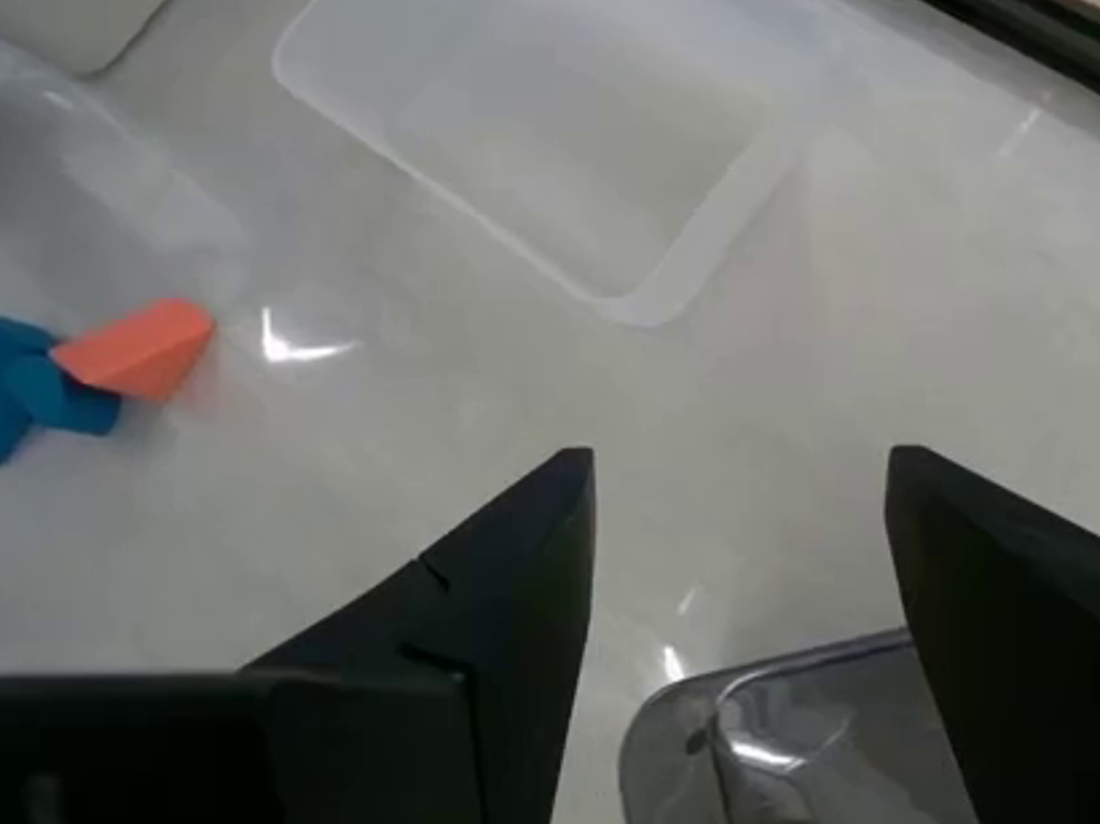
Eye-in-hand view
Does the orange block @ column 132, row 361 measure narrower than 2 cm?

no

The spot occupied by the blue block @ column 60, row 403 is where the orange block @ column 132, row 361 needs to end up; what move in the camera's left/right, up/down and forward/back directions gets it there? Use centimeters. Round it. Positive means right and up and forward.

[-3, -2, 0]

